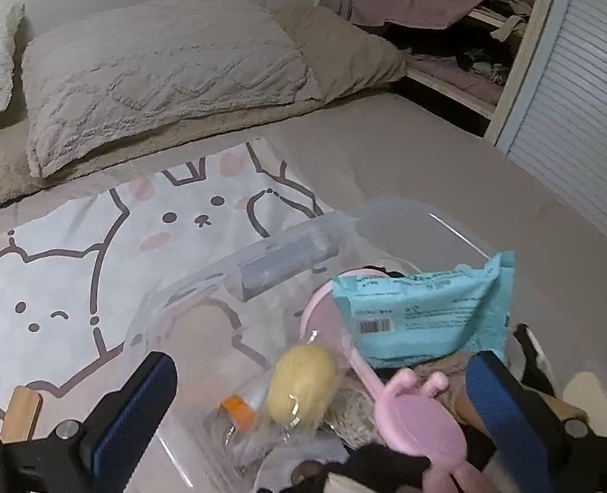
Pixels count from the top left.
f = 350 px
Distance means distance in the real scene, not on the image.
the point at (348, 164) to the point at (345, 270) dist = 18 inches
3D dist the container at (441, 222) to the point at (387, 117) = 16 inches
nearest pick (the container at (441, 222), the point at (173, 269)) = the point at (173, 269)
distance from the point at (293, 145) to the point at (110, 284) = 18 inches
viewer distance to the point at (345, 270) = 11 inches
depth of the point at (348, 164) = 27 inches
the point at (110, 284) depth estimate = 16 inches
